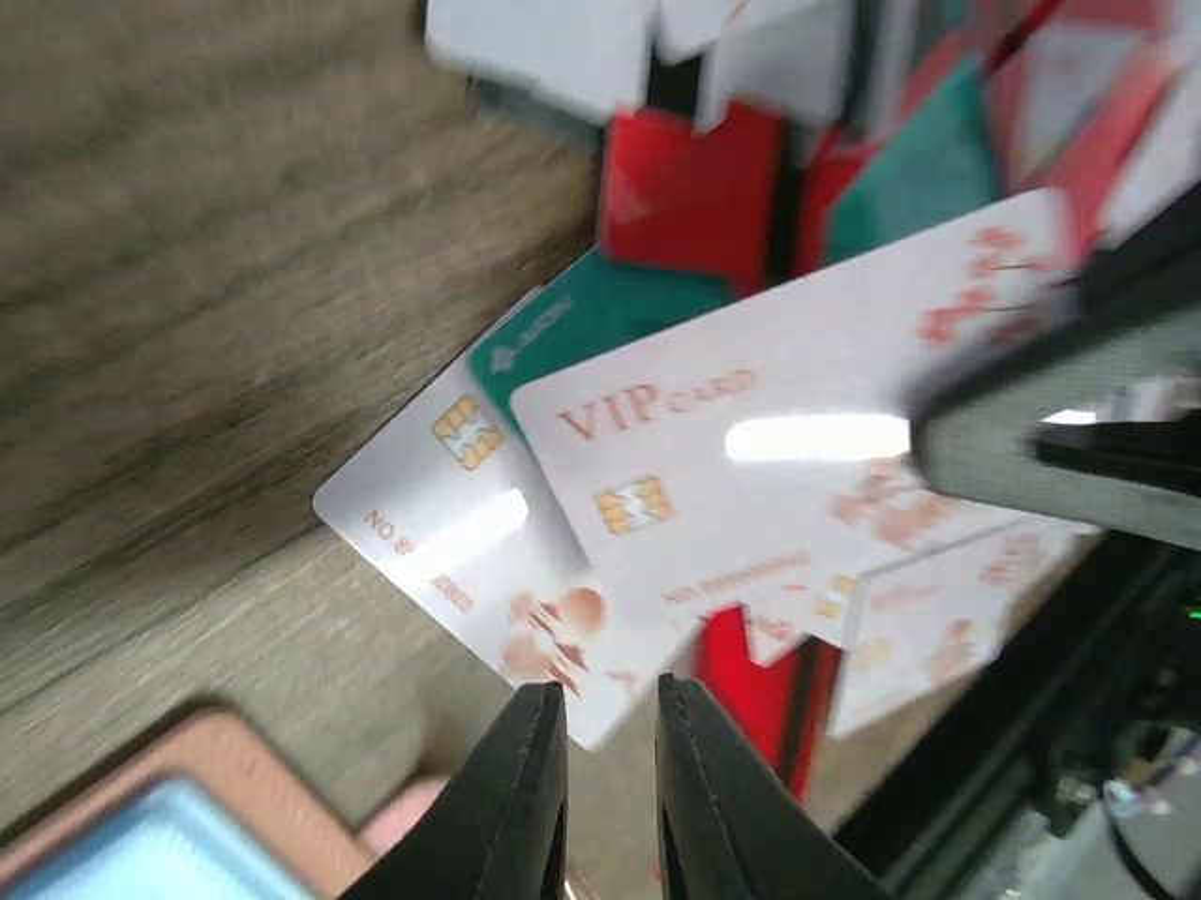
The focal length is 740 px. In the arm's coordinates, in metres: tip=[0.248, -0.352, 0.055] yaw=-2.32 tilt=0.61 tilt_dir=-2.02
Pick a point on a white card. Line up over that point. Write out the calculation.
White card: pixel (443, 501)
Spot straight below the gripper: (464, 590)
Offset right in the image ~ -0.003 m
Offset up in the image ~ 0.018 m
Image right, in the arm's axes = (cos(yaw), sin(yaw)) = (cos(-2.32), sin(-2.32)) = (-0.681, -0.732)
Image up, in the arm's axes = (-sin(yaw), cos(yaw)) = (0.732, -0.681)
Move = offset right * image right + offset up * image up = -0.003 * (-0.681, -0.732) + 0.018 * (0.732, -0.681) = (0.015, -0.010) m
Goal = tip + move = (0.248, -0.352) + (0.015, -0.010) = (0.263, -0.362) m
Distance to move = sqrt(0.015**2 + (-0.010)**2) = 0.018 m
Lined up before moving (within 0.02 m)? 0.018 < 0.02, so yes
